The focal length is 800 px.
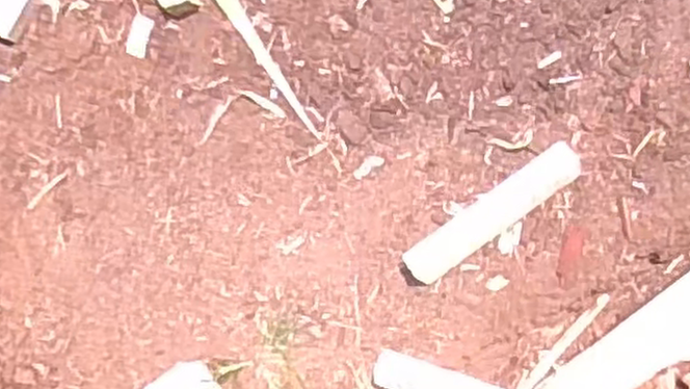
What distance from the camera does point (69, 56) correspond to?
1.41 m

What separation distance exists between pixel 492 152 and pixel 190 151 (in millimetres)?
473

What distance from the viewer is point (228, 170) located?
1.28 meters

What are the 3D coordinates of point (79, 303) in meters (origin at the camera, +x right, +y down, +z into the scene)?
(-0.412, 0.172, 1.343)

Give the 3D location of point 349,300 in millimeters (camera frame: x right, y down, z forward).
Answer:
(12, 163, 1245)

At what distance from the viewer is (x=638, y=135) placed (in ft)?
3.83

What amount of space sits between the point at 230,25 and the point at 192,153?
8.59 inches

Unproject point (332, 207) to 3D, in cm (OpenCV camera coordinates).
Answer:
(-1.6, 2.0, 123.9)

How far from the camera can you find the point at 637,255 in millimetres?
1202

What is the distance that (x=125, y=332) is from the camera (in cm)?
131.8

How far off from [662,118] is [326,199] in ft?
1.74

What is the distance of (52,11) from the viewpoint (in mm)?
1434

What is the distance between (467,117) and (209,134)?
16.02 inches

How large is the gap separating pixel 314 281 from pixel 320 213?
0.10 m

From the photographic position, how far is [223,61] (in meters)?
1.32

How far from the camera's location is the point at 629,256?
1.20 meters

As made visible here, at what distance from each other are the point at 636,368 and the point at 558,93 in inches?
18.91

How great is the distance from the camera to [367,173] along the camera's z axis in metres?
1.24
